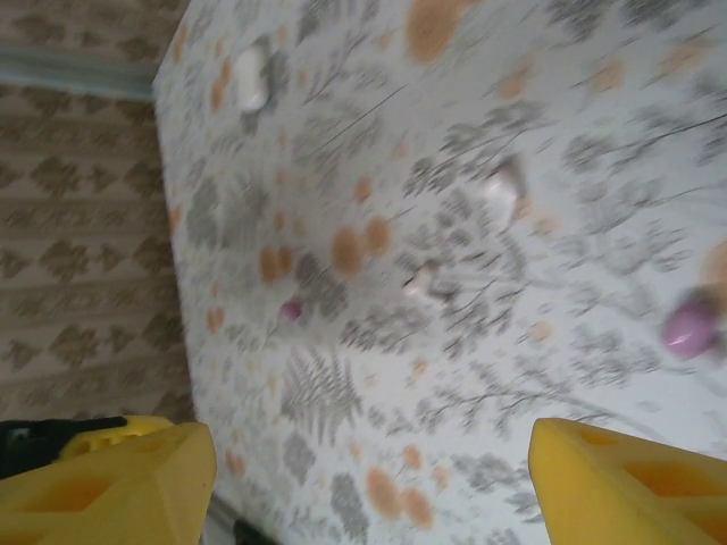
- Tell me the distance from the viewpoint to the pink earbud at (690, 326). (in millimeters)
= 171
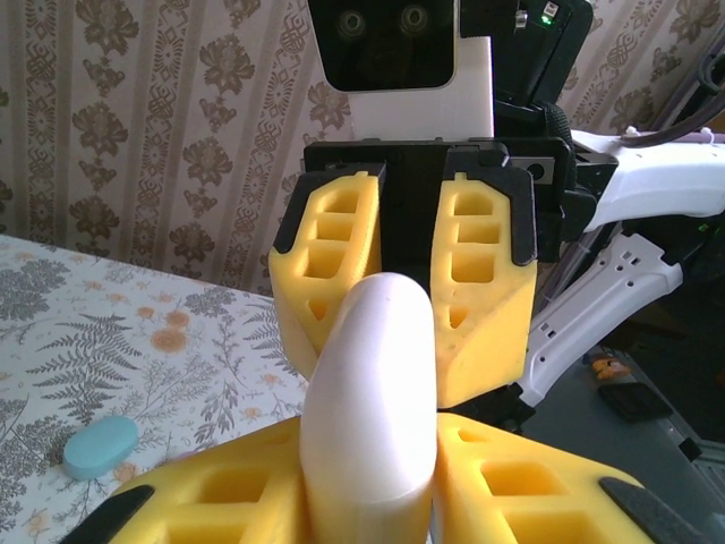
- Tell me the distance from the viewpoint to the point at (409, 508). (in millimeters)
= 63
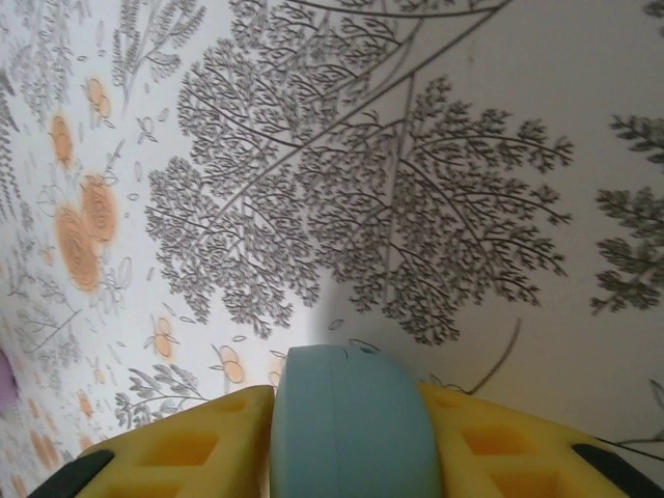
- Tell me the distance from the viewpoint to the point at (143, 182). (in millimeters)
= 154
